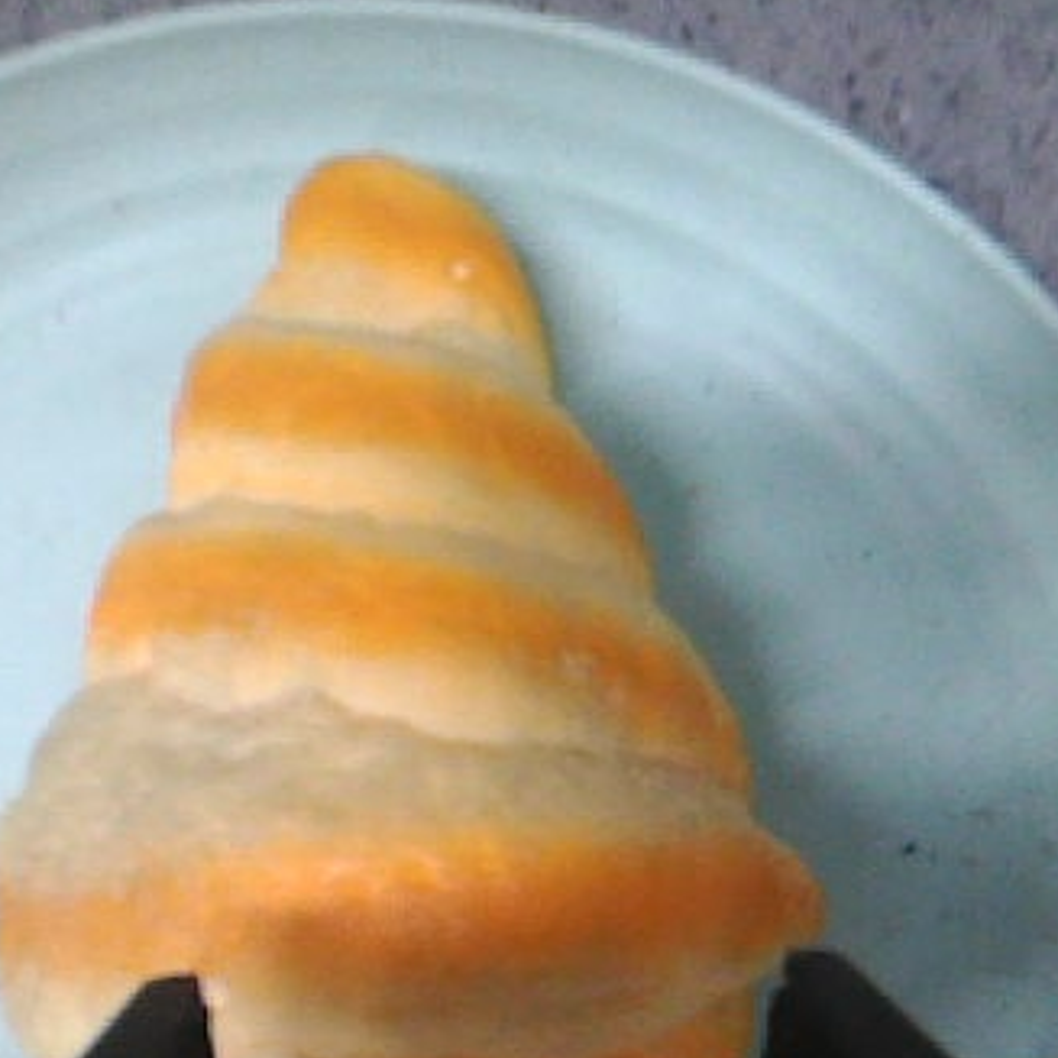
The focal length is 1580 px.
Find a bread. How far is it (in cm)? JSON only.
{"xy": [393, 768], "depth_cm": 14.6}
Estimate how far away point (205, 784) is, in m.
0.150
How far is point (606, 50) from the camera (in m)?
0.194
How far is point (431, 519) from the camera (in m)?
0.164
